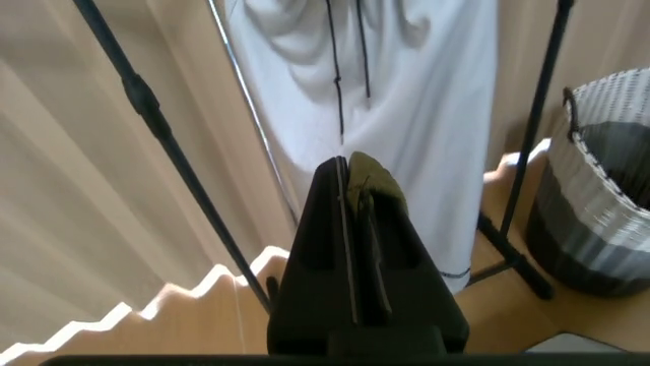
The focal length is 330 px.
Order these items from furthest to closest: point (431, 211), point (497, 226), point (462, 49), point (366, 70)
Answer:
1. point (497, 226)
2. point (431, 211)
3. point (366, 70)
4. point (462, 49)

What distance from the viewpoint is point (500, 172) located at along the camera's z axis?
1212 mm

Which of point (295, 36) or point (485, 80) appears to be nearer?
point (485, 80)

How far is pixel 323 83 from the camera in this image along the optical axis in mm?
554

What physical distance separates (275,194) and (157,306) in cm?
64.0

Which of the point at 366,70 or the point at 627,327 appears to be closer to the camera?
the point at 366,70

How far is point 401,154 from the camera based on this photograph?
53.9 cm

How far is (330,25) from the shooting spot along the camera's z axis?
47.6 cm

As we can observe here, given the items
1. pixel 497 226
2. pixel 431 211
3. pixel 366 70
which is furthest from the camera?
pixel 497 226

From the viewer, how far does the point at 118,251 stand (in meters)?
1.043

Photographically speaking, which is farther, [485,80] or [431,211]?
[431,211]

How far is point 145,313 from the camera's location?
120.5 cm

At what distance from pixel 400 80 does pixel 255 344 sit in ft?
3.109

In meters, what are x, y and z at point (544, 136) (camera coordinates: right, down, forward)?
(0.773, -0.170, 1.126)

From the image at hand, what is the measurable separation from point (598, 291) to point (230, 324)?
1.111 meters

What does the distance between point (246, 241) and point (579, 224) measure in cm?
95.3

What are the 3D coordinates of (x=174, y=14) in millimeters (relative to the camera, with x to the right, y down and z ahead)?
(-299, -350, 669)

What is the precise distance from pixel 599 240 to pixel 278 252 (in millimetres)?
931

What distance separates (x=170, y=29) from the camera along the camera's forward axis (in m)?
0.685

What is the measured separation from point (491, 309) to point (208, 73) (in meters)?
1.016

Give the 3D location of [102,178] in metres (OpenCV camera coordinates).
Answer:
(-0.578, -0.020, 0.869)

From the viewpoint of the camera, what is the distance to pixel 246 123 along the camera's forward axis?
0.873 meters

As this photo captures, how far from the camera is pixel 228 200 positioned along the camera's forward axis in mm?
1004
